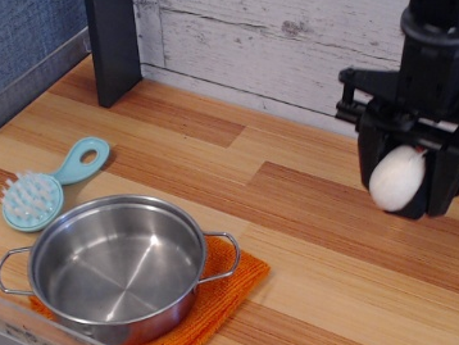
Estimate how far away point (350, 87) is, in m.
0.43
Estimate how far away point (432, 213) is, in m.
0.44
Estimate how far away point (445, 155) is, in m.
0.41
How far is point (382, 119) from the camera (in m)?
0.43
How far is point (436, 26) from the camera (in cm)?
37.1
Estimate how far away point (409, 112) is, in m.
0.41
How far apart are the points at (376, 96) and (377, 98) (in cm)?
0.1
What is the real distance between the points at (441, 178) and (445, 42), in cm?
8.0
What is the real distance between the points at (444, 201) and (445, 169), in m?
0.02
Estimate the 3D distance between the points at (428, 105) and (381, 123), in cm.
3.3
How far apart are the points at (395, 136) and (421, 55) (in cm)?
5.7
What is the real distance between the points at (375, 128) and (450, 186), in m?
0.05
